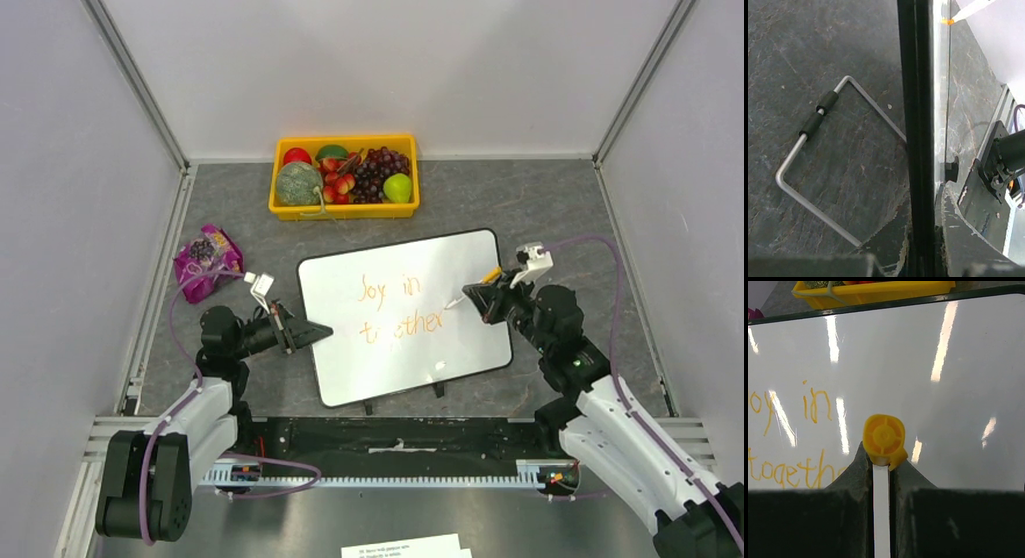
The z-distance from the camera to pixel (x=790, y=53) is 0.302 m.
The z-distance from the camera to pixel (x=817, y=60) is 0.325 m.
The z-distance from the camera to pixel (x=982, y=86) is 0.675 m.
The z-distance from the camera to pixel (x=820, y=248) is 0.251 m.
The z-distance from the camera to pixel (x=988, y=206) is 0.486 m.
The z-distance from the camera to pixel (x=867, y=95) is 0.363 m.
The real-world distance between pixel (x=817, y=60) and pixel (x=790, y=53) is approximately 0.029 m.
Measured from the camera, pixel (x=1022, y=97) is 0.818 m away.
